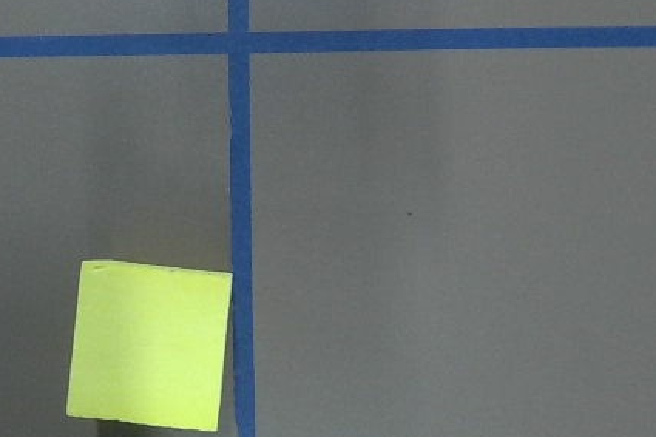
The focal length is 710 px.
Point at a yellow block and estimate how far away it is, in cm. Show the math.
Pixel: (148, 346)
Opposite edges: (141, 422), (158, 265)
Apparent span = √((158 − 141)² + (422 − 265)²) = 158 px
Physical span ≈ 6.2 cm
Depth = focal length × physical span ÷ apparent span = 710 × 6.2 ÷ 158 = 27.9 cm
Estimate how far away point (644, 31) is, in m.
0.344
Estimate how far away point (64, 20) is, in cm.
34.7
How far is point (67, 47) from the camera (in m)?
0.347
